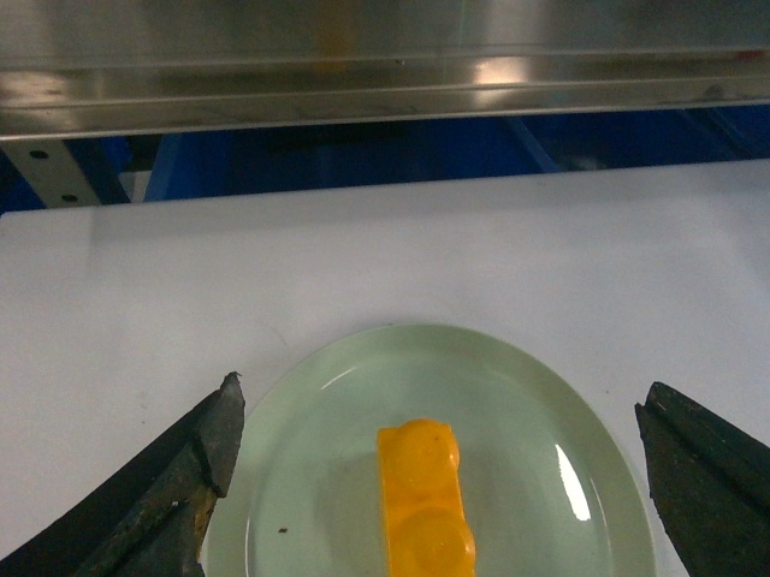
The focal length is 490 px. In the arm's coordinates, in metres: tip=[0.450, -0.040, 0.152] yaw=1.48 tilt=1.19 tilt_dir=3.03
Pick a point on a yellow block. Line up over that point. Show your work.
Yellow block: pixel (428, 537)
Spot straight below the gripper: (417, 513)
Gap right in the picture ≈ 0.003 m
Gap up in the picture ≈ -0.008 m
Picture right, in the arm's axes = (cos(yaw), sin(yaw)) = (cos(1.48), sin(1.48)) = (0.091, 0.996)
Picture up, in the arm's axes = (-sin(yaw), cos(yaw)) = (-0.996, 0.091)
Move = gap right · picture right + gap up · picture up = 0.003 · (0.091, 0.996) + (-0.008) · (-0.996, 0.091) = (0.008, 0.002) m
Target = tip + move = (0.450, -0.040) + (0.008, 0.002) = (0.458, -0.038) m
Length of the move = √(0.008² + 0.002²) = 0.008 m
Lined up before moving (within 0.02 m)? 0.008 < 0.02, so yes
